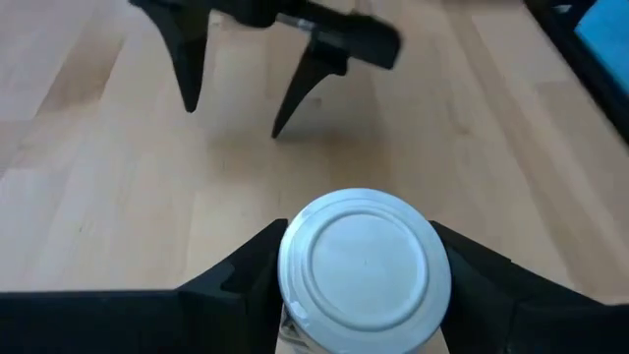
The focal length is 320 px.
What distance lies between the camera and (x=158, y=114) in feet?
0.856

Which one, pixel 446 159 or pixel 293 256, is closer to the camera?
pixel 293 256

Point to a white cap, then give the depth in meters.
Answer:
[364, 265], 0.078 meters

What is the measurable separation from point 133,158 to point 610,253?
331 mm

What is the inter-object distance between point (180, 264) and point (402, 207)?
15.9 centimetres

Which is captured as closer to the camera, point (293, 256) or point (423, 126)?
point (293, 256)

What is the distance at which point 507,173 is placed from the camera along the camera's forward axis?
23.0cm

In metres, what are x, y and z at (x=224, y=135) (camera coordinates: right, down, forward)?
(-0.073, -0.035, 0.249)

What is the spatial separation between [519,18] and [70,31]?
0.466 meters

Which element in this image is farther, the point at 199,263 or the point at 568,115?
the point at 568,115

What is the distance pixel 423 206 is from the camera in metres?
0.216

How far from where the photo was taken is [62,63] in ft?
0.968

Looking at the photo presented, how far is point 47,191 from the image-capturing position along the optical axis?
22.3cm

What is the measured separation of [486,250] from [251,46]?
0.290 metres

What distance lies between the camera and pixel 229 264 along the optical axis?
0.073 meters

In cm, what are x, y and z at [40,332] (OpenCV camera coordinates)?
(-3.2, 1.8, 3.7)

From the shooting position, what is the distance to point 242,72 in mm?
287

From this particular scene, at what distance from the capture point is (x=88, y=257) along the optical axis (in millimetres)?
198
